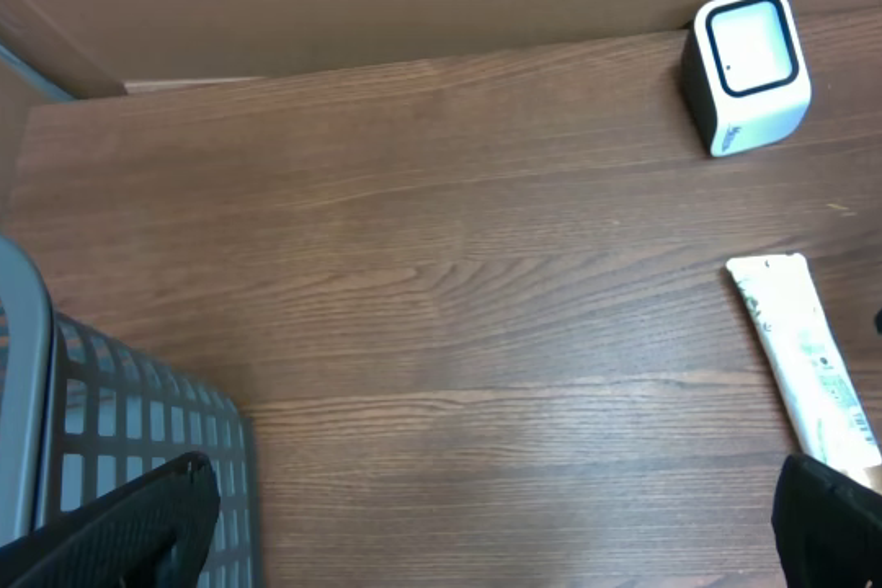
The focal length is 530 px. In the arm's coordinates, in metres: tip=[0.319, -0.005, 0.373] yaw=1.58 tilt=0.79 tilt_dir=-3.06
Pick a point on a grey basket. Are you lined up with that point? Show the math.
Grey basket: at (84, 414)
Spot straight below the gripper: (519, 479)
Offset right in the image ≈ -0.219 m
Offset up in the image ≈ 0.029 m
Image right, in the arm's axes = (cos(yaw), sin(yaw)) = (cos(1.58), sin(1.58)) = (-0.009, 1.000)
Image up, in the arm's axes = (-sin(yaw), cos(yaw)) = (-1.000, -0.009)
Move = offset right × image right + offset up × image up = -0.219 × (-0.009, 1.000) + 0.029 × (-1.000, -0.009) = (-0.027, -0.219) m
Goal = tip + move = (0.319, -0.005) + (-0.027, -0.219) = (0.292, -0.224) m
Length of the move = √((-0.027)² + (-0.219)²) = 0.221 m
Lined up (within 0.02 m)? 0.221 ≥ 0.02, so no
